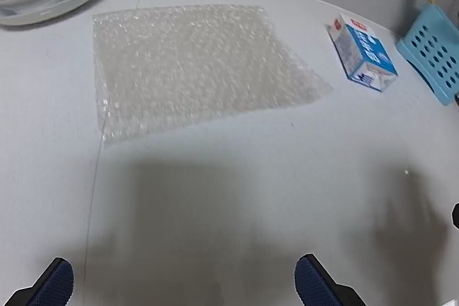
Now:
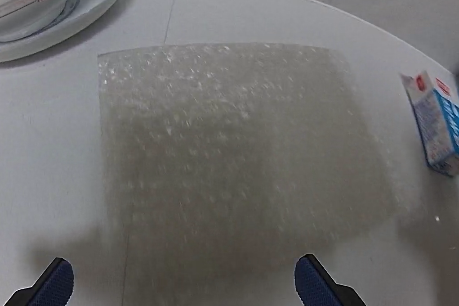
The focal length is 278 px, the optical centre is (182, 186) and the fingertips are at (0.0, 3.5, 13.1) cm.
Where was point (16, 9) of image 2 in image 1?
out of view
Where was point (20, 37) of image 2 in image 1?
[34, 11]
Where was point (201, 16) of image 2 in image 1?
out of view
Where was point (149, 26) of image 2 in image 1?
[127, 3]
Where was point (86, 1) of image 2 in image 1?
out of view
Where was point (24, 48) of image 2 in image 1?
[38, 16]
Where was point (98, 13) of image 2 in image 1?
out of view
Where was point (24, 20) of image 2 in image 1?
[38, 0]
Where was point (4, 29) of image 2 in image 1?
[23, 4]
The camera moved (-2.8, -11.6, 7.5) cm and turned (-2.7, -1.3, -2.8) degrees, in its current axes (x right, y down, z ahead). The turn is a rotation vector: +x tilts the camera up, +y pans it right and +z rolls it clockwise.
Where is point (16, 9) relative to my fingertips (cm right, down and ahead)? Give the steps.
In image 1: out of view, so can't triangulate
Estimated depth ≈ 14.5 cm
Right of the camera ≈ -12.2 cm
Down from the camera ≈ -13.0 cm
From the fingertips = (right, down, depth) − fingertips = (-12.2, -13.0, 14.5) − (0.0, 3.5, 13.1) = (-12.2, -16.5, 1.4) cm
If I closed now, would that point be between the fingertips? no
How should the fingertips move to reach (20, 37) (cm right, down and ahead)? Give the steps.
In image 1: (34, 11)
Lens distortion: too large to triangulate
Estimated depth ≈ 19.3 cm
Right of the camera ≈ -14.7 cm
Down from the camera ≈ -13.5 cm
From the fingertips = (right, down, depth) − fingertips = (-14.7, -13.5, 19.3) − (0.0, 3.5, 13.1) = (-14.7, -17.0, 6.2) cm
If I closed now, would that point be between the fingertips? no
